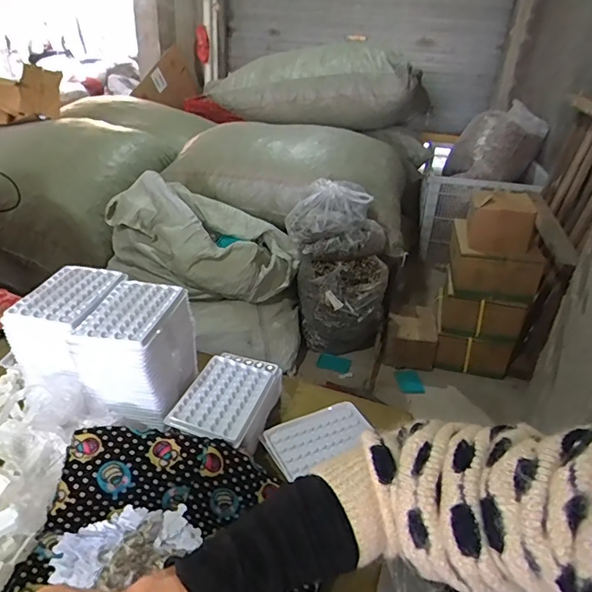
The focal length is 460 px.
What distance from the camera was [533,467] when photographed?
0.273 m

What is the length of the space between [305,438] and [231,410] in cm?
10.0

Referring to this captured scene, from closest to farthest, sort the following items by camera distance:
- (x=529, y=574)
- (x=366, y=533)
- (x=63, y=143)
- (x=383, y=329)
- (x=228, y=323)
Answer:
(x=529, y=574) < (x=366, y=533) < (x=228, y=323) < (x=383, y=329) < (x=63, y=143)

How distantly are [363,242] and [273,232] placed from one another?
0.428 m

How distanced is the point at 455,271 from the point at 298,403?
55.58 inches

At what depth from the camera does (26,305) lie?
1.765 feet

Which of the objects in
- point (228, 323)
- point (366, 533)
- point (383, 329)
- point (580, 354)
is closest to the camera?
point (366, 533)

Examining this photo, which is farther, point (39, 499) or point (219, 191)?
point (219, 191)

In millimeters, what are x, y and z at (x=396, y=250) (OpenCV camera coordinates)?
(448, -204, 2054)

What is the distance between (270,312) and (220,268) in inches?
10.65

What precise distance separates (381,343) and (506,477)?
168.9cm

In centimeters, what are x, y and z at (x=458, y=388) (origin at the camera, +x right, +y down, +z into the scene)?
(65.0, 36.8, 183.9)

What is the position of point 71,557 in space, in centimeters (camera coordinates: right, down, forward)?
(-21.4, 24.9, 43.8)

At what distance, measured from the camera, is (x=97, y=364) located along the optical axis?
0.514 meters

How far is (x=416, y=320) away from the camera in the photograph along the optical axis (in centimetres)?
198.7

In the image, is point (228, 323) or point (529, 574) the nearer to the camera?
point (529, 574)

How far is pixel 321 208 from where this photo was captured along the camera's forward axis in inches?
68.51

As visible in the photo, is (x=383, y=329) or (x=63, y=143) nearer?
(x=383, y=329)

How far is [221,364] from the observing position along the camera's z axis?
61.8cm

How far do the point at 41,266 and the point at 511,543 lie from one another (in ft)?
6.927

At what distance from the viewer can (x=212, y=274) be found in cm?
171.0

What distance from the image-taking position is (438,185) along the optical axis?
2757mm

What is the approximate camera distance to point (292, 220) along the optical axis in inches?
68.84
